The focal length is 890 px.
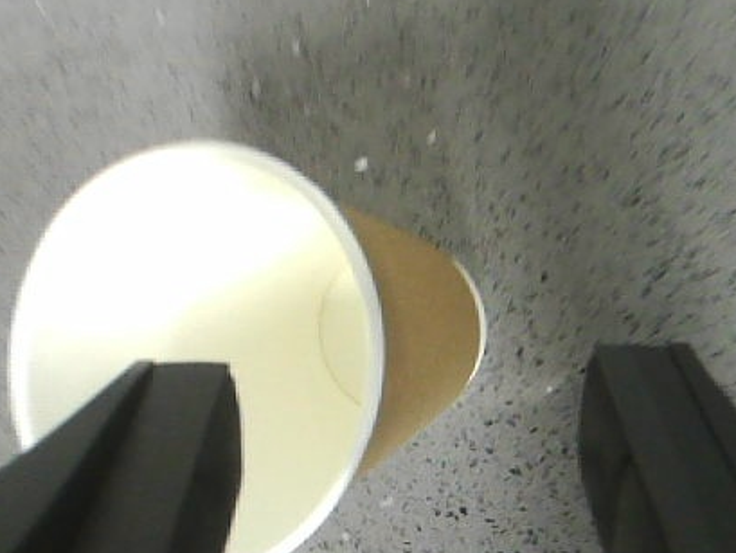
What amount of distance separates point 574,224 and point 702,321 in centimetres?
4.9

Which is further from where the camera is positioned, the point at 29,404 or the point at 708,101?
the point at 708,101

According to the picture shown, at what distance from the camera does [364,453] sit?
17.4 cm

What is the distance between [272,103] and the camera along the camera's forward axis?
1.103ft

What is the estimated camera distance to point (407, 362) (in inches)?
7.67

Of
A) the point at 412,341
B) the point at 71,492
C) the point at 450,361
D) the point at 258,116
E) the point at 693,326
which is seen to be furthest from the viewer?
the point at 258,116

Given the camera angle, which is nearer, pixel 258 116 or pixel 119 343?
pixel 119 343

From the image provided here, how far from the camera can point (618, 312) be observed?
11.10 inches

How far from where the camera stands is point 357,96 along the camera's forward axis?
0.32 meters

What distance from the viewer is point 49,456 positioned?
0.09 m

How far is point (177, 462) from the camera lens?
91 mm

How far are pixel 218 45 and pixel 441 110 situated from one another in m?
0.10

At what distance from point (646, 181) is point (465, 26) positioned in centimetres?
8.4

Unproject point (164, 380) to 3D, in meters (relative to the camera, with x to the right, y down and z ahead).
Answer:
(-0.023, 0.012, 0.105)

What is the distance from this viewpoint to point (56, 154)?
1.229 ft

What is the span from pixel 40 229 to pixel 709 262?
26.2 centimetres

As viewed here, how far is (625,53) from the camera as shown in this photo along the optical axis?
285 mm

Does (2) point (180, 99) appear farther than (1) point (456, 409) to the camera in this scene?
Yes

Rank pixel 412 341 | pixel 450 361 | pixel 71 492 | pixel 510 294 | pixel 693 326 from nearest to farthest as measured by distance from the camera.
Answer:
pixel 71 492, pixel 412 341, pixel 450 361, pixel 693 326, pixel 510 294

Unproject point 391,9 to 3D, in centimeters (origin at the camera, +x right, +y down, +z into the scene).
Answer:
(0.8, -9.7, 31.9)

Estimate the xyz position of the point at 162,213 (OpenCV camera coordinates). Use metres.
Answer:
(-0.049, -0.015, 0.218)

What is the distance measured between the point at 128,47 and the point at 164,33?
18mm

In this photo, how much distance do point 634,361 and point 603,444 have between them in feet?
0.03
